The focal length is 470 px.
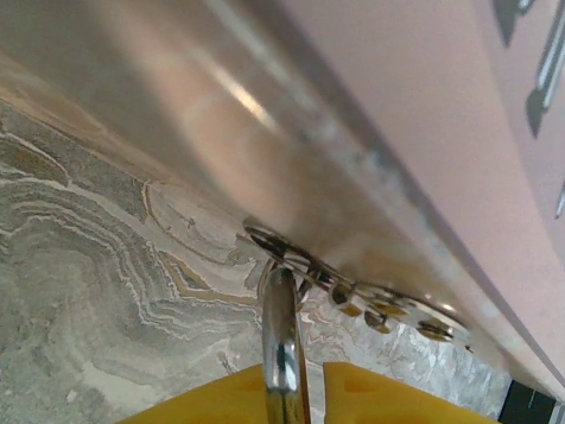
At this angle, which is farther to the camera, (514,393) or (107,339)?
(514,393)

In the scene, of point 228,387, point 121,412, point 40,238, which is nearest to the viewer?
point 228,387

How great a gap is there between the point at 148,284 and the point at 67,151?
0.040 m

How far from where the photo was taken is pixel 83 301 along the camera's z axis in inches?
4.26

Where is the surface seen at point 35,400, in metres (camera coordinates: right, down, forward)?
(-0.056, 0.042, 0.105)

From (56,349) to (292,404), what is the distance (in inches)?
2.71

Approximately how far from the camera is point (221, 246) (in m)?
0.135

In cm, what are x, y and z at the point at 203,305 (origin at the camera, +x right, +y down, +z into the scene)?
(-2.3, 2.7, 13.5)

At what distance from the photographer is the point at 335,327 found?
0.621ft

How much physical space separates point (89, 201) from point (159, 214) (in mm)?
18

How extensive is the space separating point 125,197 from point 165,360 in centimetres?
4.9

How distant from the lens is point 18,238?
3.73 inches

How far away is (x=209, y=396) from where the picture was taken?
2.89 inches

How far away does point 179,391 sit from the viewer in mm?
136

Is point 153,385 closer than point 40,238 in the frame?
No

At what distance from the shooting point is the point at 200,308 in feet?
0.441

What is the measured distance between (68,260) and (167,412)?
5.0 cm

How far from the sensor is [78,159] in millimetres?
99

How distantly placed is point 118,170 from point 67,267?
0.079 ft

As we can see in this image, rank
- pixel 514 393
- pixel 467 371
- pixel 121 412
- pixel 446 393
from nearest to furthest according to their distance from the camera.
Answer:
pixel 121 412, pixel 446 393, pixel 467 371, pixel 514 393

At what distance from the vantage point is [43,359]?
0.105m

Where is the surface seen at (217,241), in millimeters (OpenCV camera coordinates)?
(-18, 8, 133)

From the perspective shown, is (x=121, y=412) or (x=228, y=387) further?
(x=121, y=412)
